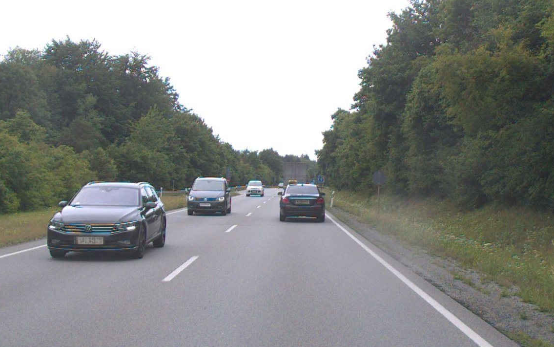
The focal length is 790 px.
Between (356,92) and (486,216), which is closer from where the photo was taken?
(486,216)

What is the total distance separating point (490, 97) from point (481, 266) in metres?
5.40

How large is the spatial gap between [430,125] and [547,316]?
28477 millimetres

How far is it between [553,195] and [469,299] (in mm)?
10361

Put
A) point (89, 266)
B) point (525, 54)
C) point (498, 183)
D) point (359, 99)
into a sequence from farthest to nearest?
1. point (359, 99)
2. point (498, 183)
3. point (525, 54)
4. point (89, 266)

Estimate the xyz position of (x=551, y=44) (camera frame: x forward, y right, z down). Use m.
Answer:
(18.78, 6.61, -2.96)

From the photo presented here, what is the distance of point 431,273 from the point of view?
13.7 metres

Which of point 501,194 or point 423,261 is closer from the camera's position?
point 423,261

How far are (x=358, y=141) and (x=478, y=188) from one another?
38.6 meters

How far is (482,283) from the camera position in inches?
485

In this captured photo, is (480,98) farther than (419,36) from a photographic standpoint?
No

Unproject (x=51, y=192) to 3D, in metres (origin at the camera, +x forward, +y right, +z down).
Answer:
(51.60, -14.60, 1.16)

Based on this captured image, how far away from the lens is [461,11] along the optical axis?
3107 cm

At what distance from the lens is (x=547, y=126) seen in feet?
66.8

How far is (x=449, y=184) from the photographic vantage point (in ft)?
107

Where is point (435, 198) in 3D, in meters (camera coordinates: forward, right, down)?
(38.33, 7.75, 1.15)

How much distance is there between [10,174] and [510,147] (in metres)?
33.6

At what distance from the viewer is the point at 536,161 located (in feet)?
66.4

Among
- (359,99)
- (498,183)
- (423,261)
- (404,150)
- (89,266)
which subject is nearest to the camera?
(89,266)

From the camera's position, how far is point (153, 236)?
1713 cm

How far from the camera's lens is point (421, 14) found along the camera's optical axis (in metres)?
46.7

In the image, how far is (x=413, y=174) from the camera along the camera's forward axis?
138 ft

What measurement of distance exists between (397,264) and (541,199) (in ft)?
32.3
